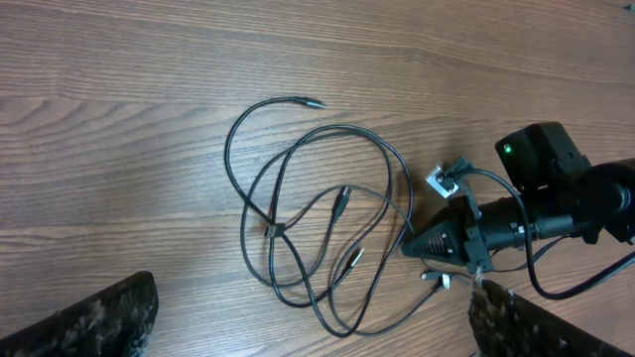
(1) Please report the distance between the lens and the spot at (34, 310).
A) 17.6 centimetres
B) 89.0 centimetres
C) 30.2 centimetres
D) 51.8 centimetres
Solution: C)
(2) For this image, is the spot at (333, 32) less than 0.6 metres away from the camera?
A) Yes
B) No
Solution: A)
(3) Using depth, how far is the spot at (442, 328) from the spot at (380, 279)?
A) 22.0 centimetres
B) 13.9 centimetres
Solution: B)
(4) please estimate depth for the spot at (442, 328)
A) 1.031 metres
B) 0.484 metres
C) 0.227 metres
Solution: B)
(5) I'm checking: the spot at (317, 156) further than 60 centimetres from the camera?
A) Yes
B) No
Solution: B)
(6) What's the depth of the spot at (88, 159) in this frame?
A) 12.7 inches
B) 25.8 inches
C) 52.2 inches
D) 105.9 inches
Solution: A)
